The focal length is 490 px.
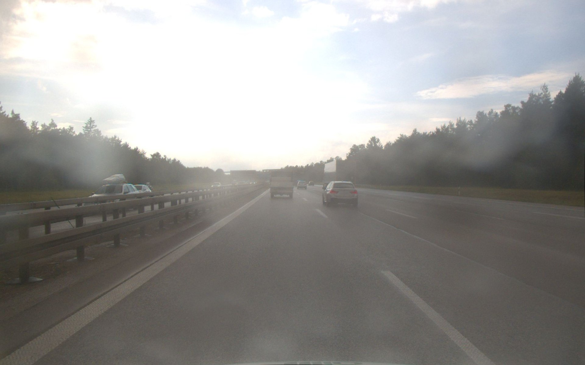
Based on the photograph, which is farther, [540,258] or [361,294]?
[540,258]

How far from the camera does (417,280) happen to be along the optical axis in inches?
302

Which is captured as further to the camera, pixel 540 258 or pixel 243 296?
pixel 540 258

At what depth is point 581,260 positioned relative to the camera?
9.48 metres

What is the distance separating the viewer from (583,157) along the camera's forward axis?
56869 mm

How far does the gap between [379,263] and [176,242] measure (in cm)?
558

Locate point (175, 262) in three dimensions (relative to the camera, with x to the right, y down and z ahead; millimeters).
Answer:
(-2296, 1489, 9292)

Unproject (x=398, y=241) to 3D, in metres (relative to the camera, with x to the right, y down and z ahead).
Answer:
(2.60, 1.54, 12.68)

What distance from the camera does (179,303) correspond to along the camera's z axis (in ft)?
20.2

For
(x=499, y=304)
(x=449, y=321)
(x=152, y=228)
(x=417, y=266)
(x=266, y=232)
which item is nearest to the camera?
(x=449, y=321)

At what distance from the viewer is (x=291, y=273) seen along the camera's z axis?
8251 millimetres

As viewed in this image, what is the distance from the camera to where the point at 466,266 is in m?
8.93

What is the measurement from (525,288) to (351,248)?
465 cm

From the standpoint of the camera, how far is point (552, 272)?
8.46 meters

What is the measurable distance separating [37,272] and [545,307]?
7.66 m

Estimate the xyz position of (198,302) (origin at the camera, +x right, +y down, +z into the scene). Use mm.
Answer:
(-1223, 1459, 6101)

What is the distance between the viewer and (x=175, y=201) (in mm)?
17371

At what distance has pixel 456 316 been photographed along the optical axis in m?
5.70

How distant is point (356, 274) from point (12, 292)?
508 cm

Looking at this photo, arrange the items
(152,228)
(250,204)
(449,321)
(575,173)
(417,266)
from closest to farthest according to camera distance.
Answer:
(449,321), (417,266), (152,228), (250,204), (575,173)

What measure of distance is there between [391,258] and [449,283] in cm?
225

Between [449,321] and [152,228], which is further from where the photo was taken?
[152,228]

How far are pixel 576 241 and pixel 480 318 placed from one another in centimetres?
881
